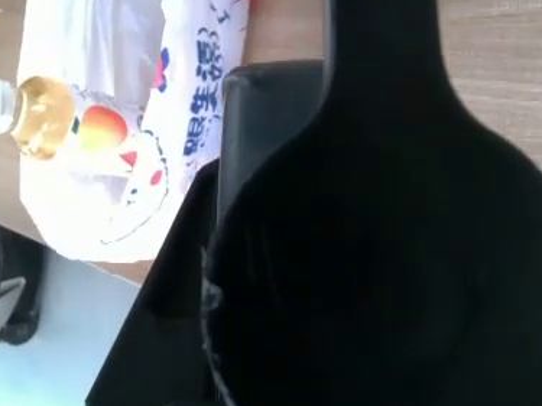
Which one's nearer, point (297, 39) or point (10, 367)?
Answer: point (297, 39)
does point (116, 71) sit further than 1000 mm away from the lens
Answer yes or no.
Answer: no
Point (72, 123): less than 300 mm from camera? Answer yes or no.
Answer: no
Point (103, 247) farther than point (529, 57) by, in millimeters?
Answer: 93 mm
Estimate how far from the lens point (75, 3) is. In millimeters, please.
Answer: 428 mm
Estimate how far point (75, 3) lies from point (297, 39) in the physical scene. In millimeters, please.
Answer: 210 mm
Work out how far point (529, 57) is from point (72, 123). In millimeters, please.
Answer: 325 mm
